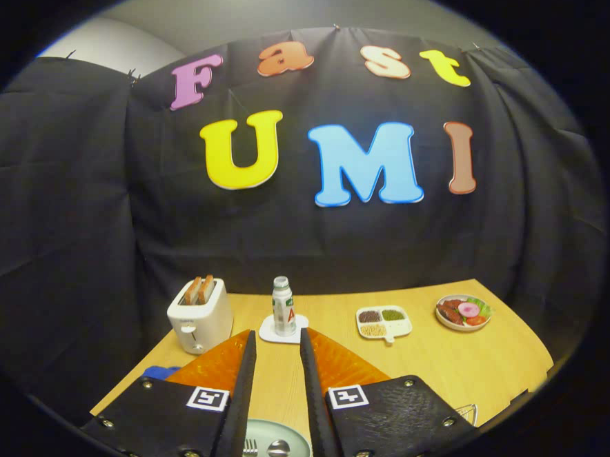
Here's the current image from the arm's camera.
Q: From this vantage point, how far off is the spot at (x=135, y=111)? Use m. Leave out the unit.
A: 0.550
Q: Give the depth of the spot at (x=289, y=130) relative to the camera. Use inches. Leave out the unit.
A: 23.4
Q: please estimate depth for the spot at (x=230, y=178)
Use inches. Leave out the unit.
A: 24.9
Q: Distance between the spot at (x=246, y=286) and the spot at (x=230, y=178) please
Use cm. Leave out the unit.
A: 42.5
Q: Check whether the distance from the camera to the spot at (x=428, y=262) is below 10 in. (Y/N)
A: N.
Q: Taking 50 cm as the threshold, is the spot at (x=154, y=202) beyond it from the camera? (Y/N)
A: Y.
